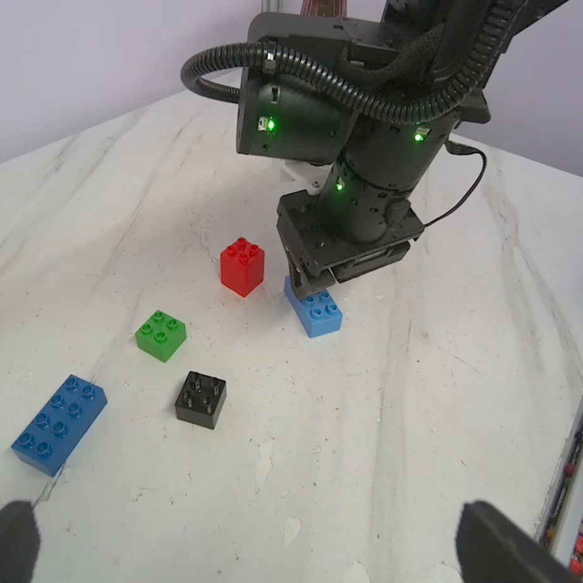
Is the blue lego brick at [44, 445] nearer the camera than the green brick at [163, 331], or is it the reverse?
blue lego brick
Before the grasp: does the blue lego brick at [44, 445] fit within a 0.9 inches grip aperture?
No.
